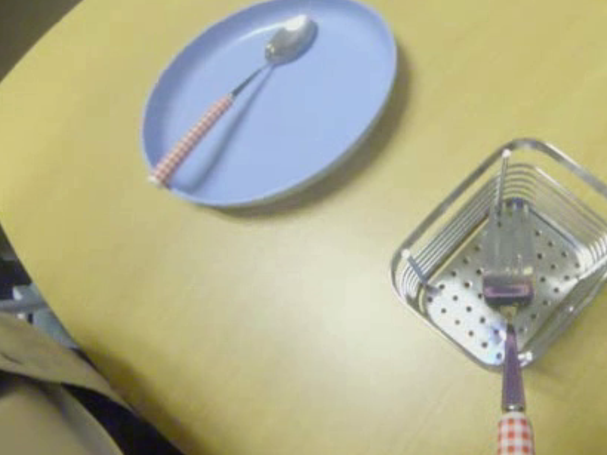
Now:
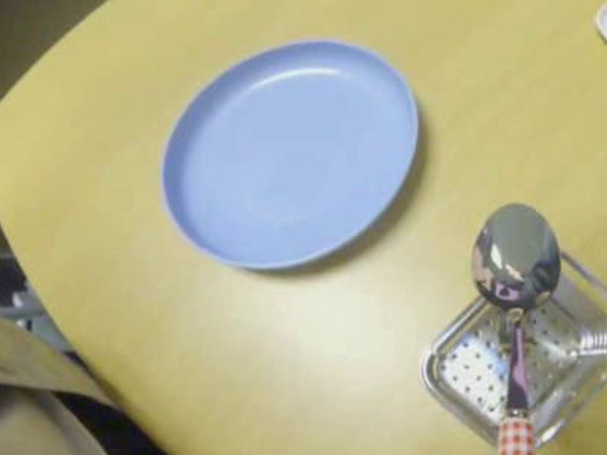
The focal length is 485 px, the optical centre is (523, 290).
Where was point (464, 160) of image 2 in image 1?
[447, 93]
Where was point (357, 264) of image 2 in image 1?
[336, 199]
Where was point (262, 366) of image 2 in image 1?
[239, 312]
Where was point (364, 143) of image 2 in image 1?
[345, 80]
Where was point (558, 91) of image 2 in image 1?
[542, 25]
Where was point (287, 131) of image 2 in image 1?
[268, 76]
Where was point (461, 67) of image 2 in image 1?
[442, 8]
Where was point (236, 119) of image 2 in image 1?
[218, 71]
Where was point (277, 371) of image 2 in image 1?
[254, 316]
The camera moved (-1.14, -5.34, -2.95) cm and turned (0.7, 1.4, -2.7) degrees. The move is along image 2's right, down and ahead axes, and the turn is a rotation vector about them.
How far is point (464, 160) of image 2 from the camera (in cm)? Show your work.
Match in image 1: (447, 93)
Lens distortion: too large to triangulate
Depth by eye: about 36.1 cm
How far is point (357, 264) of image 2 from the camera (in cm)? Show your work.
Match in image 1: (336, 199)
Lens distortion: too large to triangulate
Depth by eye: about 33.9 cm
